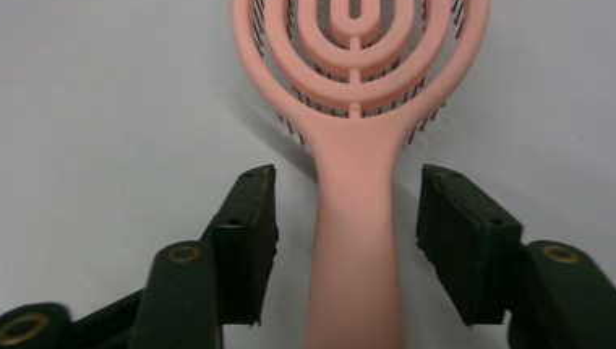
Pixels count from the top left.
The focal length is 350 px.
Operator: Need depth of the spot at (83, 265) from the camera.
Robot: 0.115 metres
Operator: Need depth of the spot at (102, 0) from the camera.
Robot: 0.147 metres
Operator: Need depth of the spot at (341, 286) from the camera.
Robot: 0.076 metres
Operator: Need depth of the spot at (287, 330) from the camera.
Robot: 0.106 metres
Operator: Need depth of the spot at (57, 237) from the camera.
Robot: 0.118 metres
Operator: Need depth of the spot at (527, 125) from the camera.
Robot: 0.121 metres
